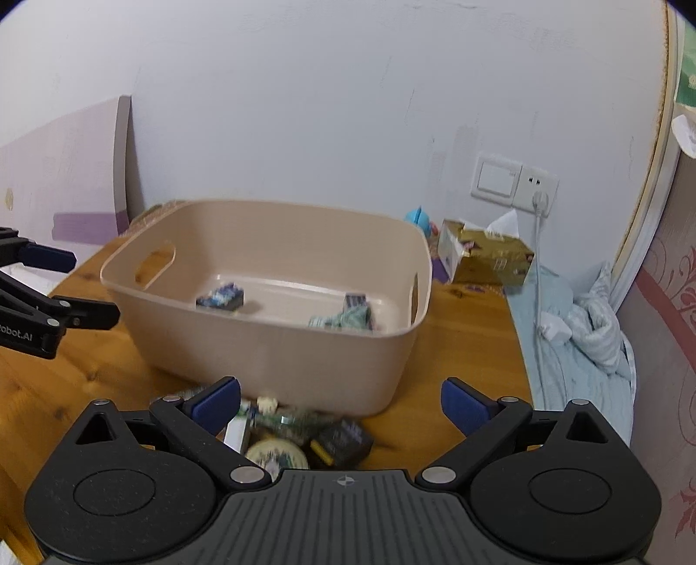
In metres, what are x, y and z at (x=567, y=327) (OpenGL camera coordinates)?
(0.389, -0.037, -0.476)

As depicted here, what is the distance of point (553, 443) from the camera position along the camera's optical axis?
6.1cm

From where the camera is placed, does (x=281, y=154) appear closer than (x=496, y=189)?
No

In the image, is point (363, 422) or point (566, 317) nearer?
point (363, 422)

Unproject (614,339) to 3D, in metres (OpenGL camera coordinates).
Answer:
(0.452, -0.055, -0.408)

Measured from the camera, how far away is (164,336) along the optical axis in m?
0.248

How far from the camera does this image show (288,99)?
1.703 ft

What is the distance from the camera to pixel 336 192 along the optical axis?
0.622 m

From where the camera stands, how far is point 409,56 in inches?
17.05

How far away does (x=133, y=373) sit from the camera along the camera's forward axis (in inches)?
11.68

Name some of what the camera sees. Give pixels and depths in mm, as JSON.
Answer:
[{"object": "beige plastic tub", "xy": [270, 348], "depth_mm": 224}]

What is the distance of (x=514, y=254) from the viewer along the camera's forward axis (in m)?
0.448

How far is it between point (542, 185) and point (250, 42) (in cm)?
62.8

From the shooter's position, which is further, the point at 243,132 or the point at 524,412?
the point at 243,132

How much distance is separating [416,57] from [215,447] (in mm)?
610

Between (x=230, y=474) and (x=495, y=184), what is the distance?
0.629 meters

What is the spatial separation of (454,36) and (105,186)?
81.6 centimetres

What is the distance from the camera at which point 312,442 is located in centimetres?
23.3
